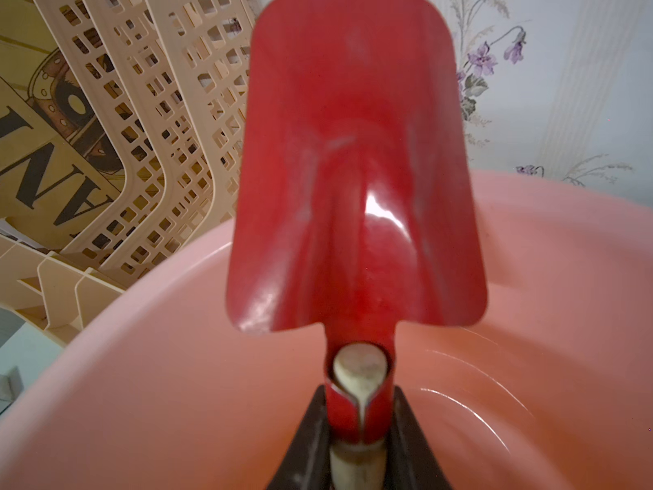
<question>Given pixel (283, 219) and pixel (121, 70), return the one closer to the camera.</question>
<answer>pixel (283, 219)</answer>
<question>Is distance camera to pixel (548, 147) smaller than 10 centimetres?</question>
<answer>nope</answer>
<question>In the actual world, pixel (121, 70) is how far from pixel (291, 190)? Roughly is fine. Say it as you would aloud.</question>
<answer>thirty-one centimetres</answer>
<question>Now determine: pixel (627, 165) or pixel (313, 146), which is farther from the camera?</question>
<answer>pixel (627, 165)</answer>
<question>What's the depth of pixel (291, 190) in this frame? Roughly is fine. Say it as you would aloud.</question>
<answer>seven centimetres</answer>
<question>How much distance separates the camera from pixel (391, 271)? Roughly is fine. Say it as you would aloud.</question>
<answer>seven centimetres</answer>
